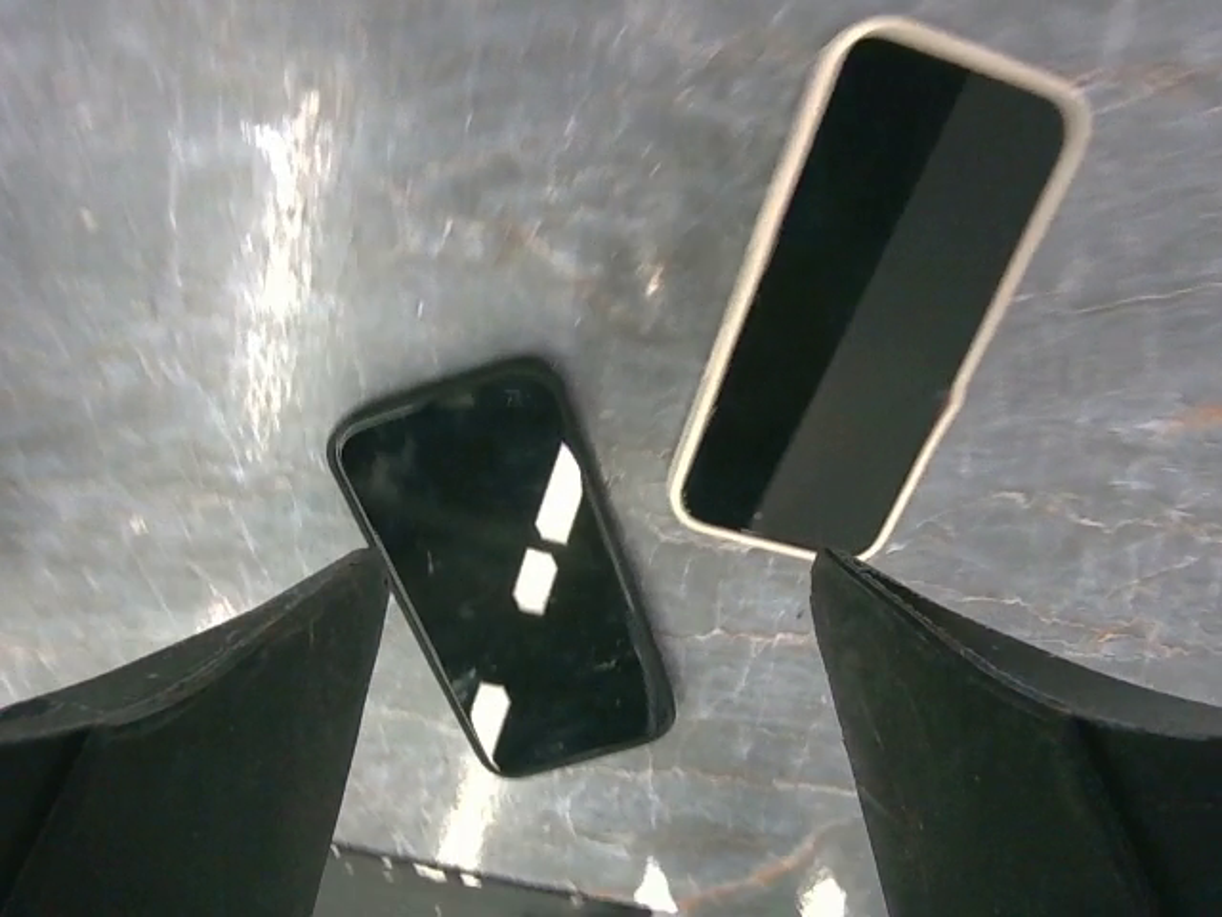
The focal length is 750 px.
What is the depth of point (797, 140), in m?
0.197
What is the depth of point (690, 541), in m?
0.255
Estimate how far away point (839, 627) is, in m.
0.131
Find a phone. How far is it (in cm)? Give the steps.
Pixel: (930, 157)
Endpoints: (777, 551), (974, 45)
Apparent span = sqrt((974 - 777)^2 + (551 - 45)^2) = 543 px
Physical span ≈ 15.3 cm
Depth = focal length * physical span / apparent span = 750 * 15.3 / 543 = 21.1 cm
